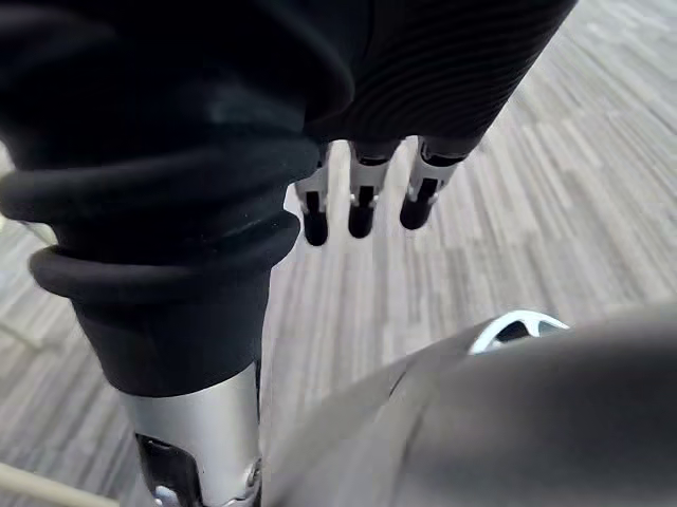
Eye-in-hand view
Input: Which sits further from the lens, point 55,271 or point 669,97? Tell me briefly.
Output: Looks like point 669,97.
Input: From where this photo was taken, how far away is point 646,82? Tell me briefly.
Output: I'd estimate 0.98 m.
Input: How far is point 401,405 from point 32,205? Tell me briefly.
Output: Close to 0.13 m.
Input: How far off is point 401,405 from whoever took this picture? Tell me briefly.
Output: The camera is 0.13 m from point 401,405.
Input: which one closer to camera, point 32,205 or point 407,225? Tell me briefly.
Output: point 32,205
